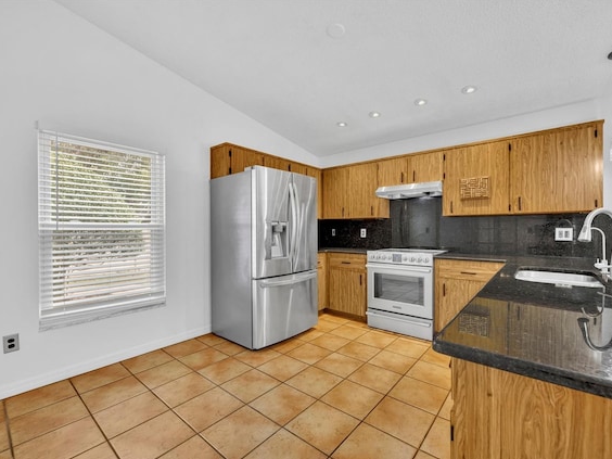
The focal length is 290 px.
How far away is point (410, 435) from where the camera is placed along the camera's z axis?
1660 mm

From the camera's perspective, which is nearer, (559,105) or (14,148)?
(14,148)

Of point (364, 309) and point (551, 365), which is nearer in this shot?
point (551, 365)

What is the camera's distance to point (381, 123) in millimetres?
3505

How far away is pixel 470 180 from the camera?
310cm

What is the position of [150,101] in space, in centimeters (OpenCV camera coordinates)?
(-154, -127, 292)

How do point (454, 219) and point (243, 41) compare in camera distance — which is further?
point (454, 219)

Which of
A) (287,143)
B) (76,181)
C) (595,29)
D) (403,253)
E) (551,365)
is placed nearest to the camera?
(551,365)

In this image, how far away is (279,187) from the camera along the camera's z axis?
2.97 meters

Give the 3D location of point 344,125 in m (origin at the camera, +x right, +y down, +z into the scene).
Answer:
(0.50, -1.33, 3.66)

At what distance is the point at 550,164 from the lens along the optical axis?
2.73m

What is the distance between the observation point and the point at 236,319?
2.99 m

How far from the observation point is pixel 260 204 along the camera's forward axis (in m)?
2.83

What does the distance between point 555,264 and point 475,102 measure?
5.65 feet

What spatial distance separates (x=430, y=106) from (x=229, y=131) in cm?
230

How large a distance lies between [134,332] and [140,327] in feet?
0.22

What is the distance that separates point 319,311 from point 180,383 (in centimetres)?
210

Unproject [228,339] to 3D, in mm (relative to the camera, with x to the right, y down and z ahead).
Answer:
(-817, 1164, 3108)

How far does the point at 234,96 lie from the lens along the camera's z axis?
3.31 metres

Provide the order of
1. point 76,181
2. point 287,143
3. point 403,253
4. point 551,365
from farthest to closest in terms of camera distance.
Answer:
point 287,143 → point 403,253 → point 76,181 → point 551,365

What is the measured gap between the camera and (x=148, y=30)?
2.56 metres

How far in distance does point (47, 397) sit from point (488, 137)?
4675 millimetres

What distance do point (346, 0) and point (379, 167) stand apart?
2.15 metres
